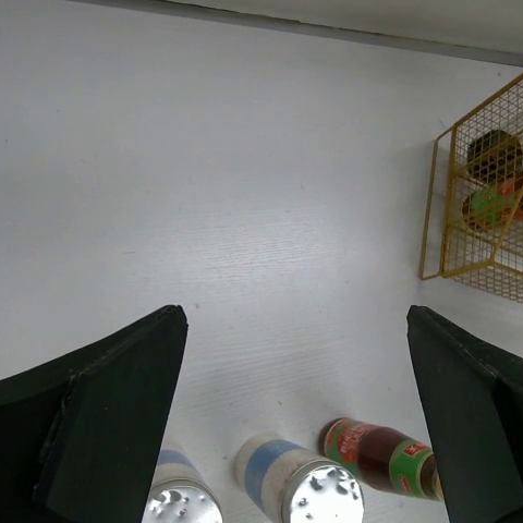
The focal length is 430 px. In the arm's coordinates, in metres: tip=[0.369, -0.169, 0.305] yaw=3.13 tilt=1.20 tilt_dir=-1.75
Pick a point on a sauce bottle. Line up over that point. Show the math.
Sauce bottle: pixel (390, 462)
Spot straight below the gripper: (186, 362)
Error right in the picture ≈ 0.150 m
Error up in the picture ≈ -0.083 m
Picture right, in the arm's axes = (cos(yaw), sin(yaw)) = (cos(3.13), sin(3.13)) = (-1.000, 0.012)
Picture up, in the arm's axes = (-sin(yaw), cos(yaw)) = (-0.012, -1.000)
Move = error right × picture right + error up × picture up = 0.150 × (-1.000, 0.012) + (-0.083) × (-0.012, -1.000) = (-0.149, 0.085) m
Goal = tip + move = (0.369, -0.169) + (-0.149, 0.085) = (0.220, -0.084) m
Length of the move = √((-0.149)² + 0.085²) = 0.172 m
Already lined up (within 0.02 m)? 0.172 ≥ 0.02, so no
